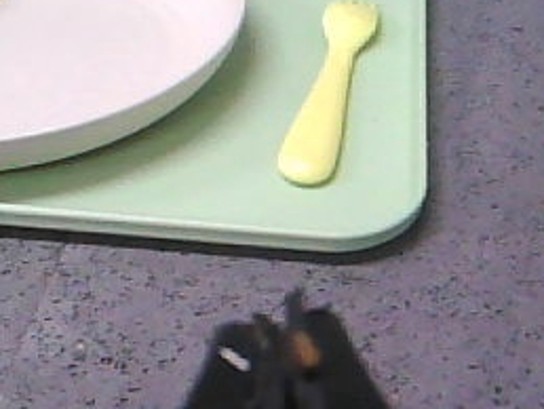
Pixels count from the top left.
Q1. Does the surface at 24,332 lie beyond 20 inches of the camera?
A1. No

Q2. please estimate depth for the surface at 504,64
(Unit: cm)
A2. That's 47.4 centimeters.

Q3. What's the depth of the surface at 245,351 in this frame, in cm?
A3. Maybe 10.6 centimeters.

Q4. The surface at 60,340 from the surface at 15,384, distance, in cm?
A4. Around 2.1 centimeters.

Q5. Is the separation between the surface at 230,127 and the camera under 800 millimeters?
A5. Yes

